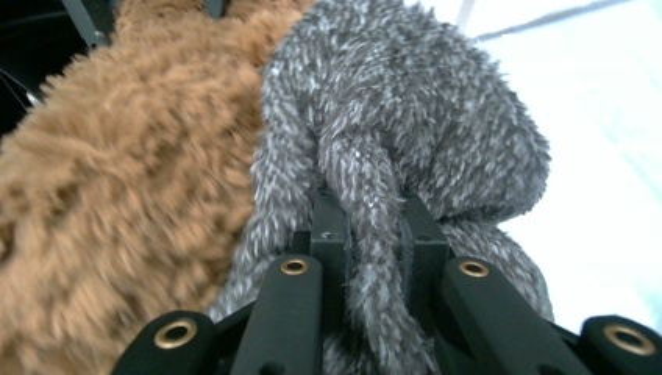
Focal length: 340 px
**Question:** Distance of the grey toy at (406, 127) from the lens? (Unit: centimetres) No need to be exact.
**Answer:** The grey toy at (406, 127) sits about 9 centimetres away.

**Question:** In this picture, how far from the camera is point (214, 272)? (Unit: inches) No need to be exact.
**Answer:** Its depth is about 4 inches.

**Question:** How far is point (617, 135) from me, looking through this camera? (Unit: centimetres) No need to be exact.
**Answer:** I'd estimate 21 centimetres.

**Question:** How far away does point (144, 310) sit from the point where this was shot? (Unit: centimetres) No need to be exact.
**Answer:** Point (144, 310) sits about 11 centimetres away.

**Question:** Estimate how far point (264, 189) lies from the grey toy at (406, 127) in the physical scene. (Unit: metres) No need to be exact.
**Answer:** My estimate is 0.04 metres.

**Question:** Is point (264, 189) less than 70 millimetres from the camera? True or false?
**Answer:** False

